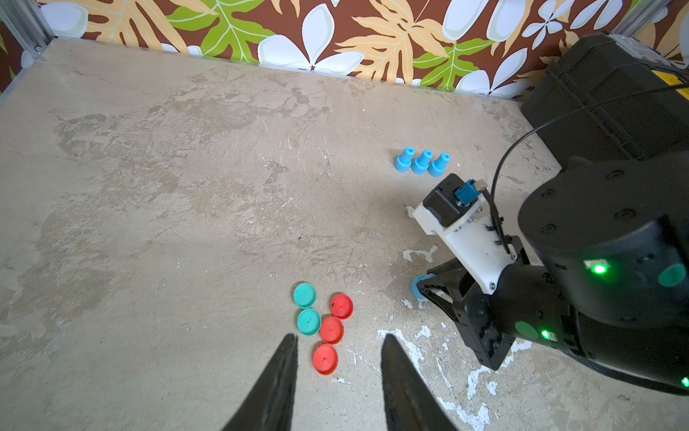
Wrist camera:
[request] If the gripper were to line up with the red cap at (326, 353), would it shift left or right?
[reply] left
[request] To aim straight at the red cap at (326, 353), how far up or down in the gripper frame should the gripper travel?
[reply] down 154 mm
